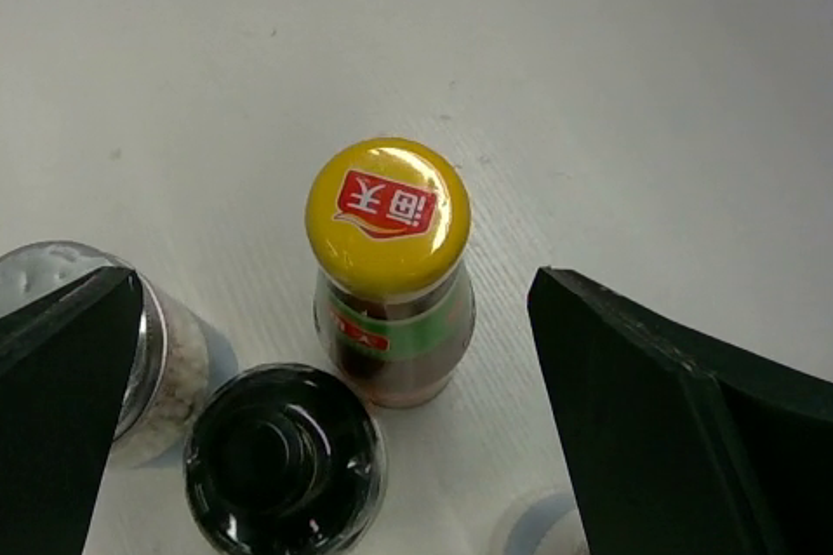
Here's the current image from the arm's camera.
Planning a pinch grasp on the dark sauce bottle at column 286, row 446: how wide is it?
2.2 inches

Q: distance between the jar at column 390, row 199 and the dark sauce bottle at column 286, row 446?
2.7 inches

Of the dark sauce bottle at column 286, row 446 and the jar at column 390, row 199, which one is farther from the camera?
the dark sauce bottle

